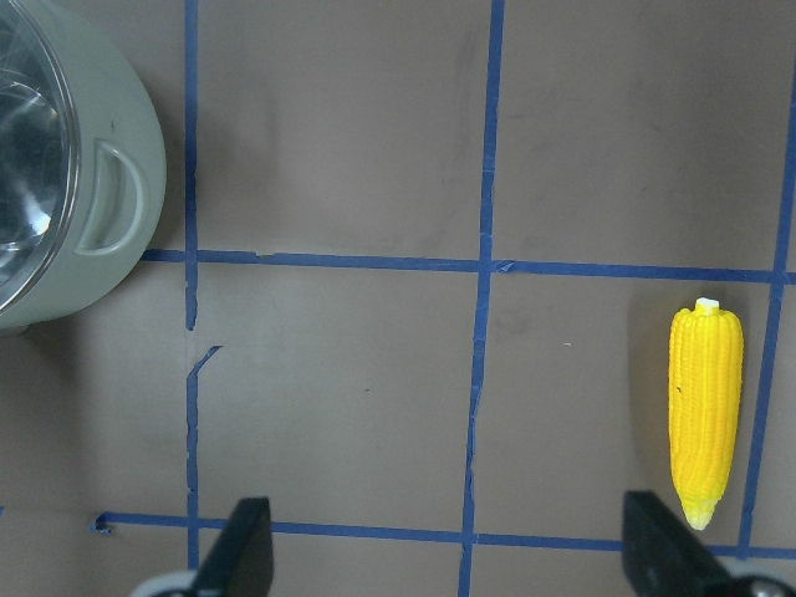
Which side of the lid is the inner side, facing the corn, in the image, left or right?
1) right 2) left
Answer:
1
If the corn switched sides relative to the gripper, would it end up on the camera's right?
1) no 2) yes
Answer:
1
